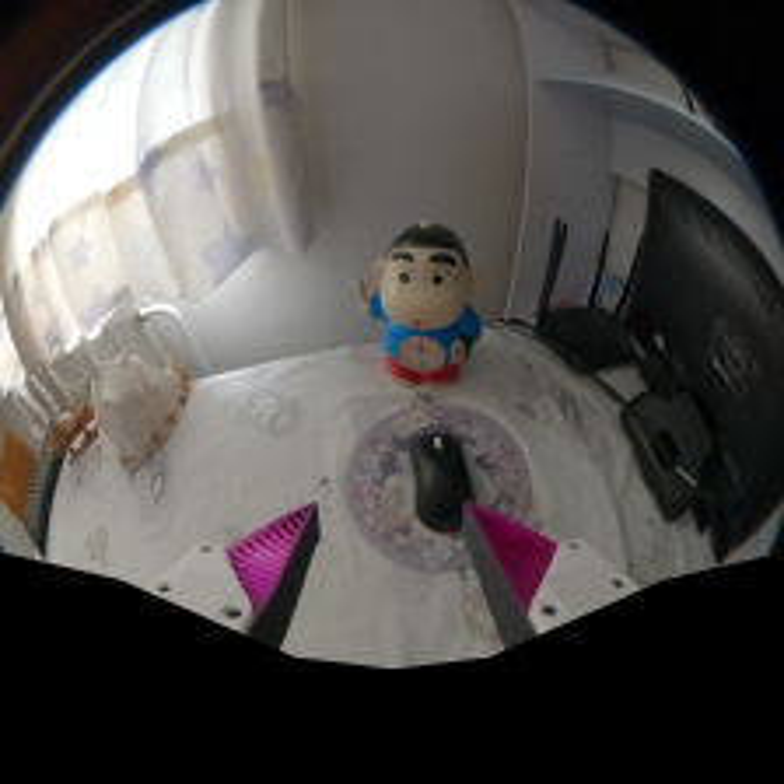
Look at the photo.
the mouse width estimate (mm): 62
